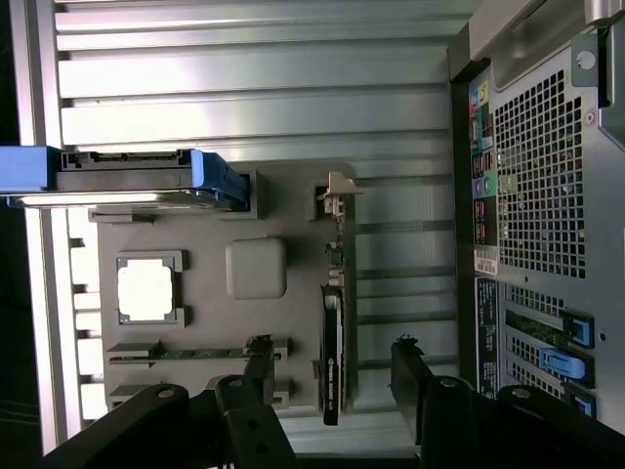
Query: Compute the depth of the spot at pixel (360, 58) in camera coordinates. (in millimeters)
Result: 325
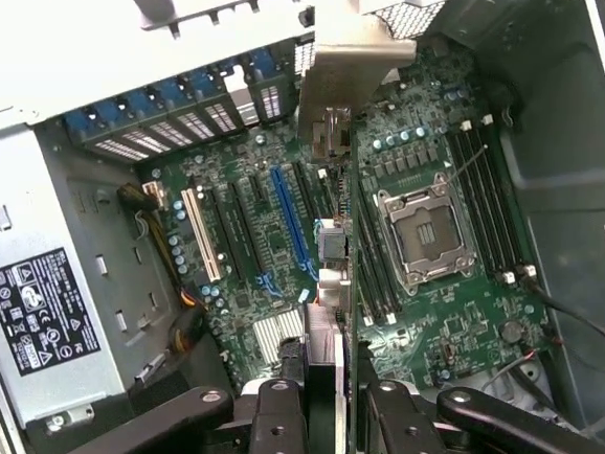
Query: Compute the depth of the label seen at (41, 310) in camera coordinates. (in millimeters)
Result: 237
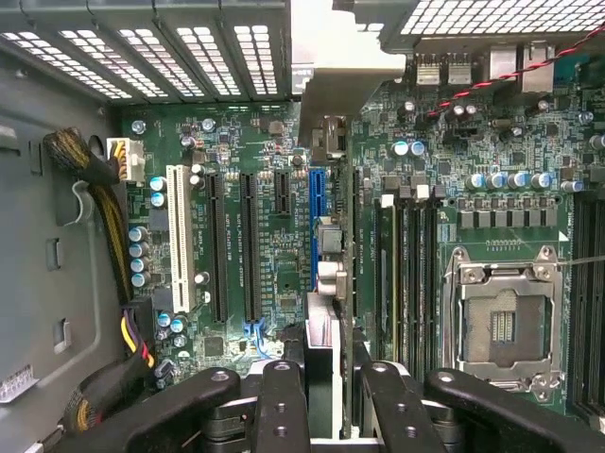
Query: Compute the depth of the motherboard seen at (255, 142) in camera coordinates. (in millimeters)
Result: 223
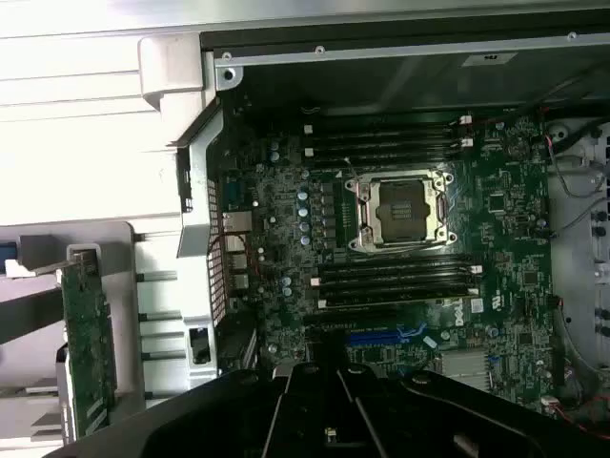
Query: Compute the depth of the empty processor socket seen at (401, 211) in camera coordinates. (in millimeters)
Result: 350
